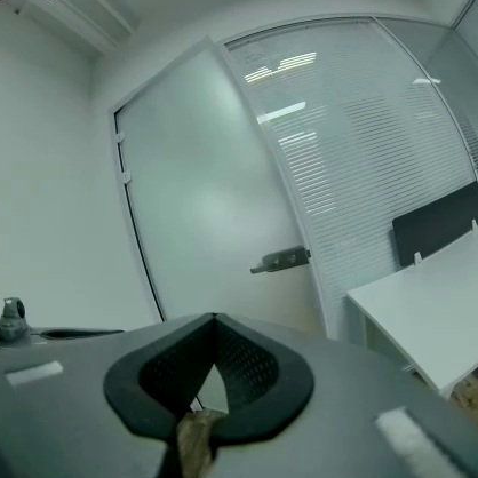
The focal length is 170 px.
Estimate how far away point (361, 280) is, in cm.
62.9
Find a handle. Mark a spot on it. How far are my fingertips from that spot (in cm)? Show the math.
Where the fingertips would meet: at (203, 312), depth: about 10.7 cm
Handle: at (281, 262), depth: about 73.1 cm
Ahead = object depth - fingertip depth = 73.1 - 10.7 = 62.4 cm
Right of the fingertips: about 30.6 cm
Down from the fingertips: about 8.6 cm
Total distance = sqrt(ahead^2 + right^2 + down^2) = sqrt(62.4^2 + 30.6^2 + 8.6^2) = 70.0 cm
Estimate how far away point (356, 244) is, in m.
0.639
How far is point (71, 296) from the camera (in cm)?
72.5
